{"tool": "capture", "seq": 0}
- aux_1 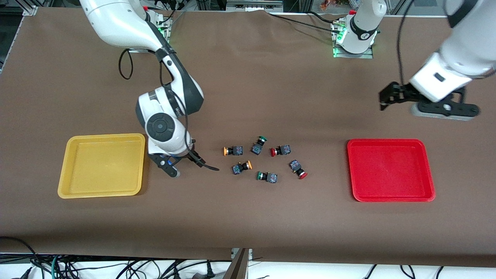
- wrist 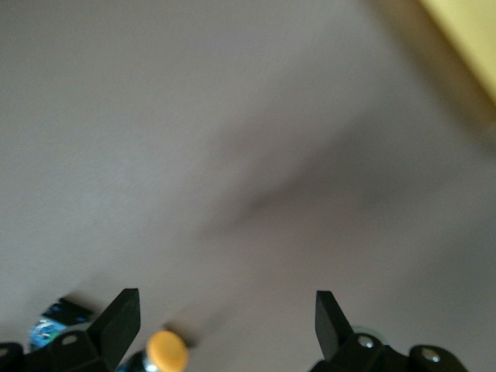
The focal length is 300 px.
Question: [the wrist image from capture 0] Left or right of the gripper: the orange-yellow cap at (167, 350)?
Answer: left

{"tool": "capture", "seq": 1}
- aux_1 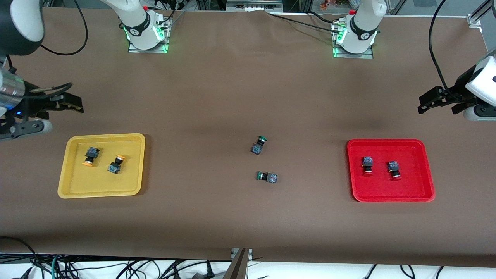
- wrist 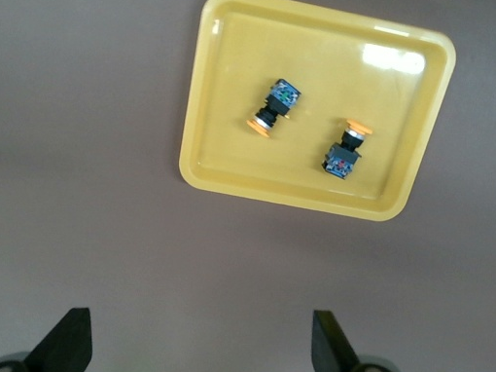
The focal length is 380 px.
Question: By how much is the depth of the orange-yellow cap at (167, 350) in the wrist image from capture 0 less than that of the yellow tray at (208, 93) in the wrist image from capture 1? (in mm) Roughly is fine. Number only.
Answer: 267

